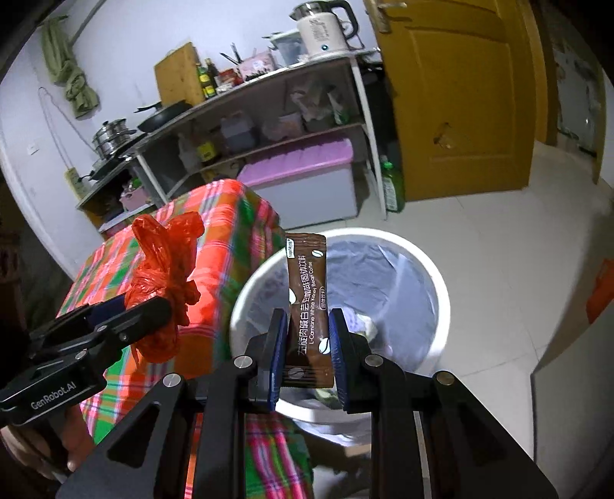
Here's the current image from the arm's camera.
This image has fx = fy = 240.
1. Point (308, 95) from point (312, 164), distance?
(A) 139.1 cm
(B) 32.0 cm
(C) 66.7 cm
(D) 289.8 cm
(B) 32.0 cm
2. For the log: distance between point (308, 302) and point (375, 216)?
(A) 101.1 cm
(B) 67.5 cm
(A) 101.1 cm
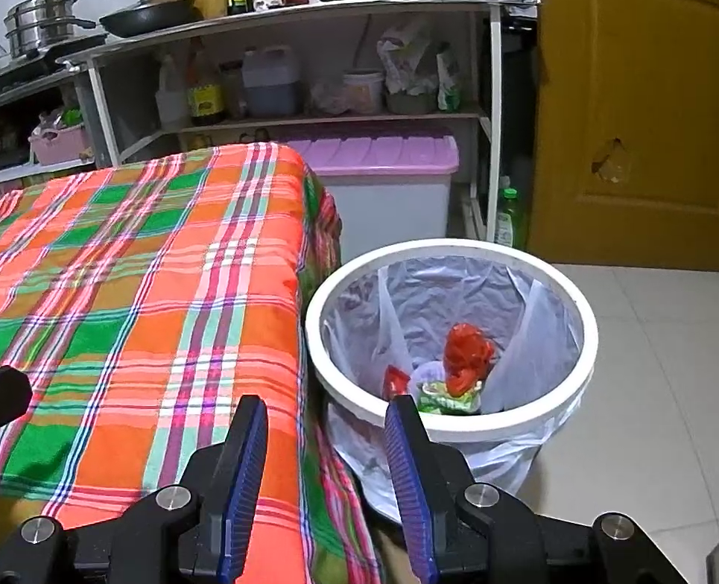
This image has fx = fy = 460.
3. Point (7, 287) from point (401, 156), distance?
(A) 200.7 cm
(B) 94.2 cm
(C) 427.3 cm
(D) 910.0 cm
(B) 94.2 cm
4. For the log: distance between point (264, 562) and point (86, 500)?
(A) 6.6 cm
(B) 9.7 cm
(B) 9.7 cm
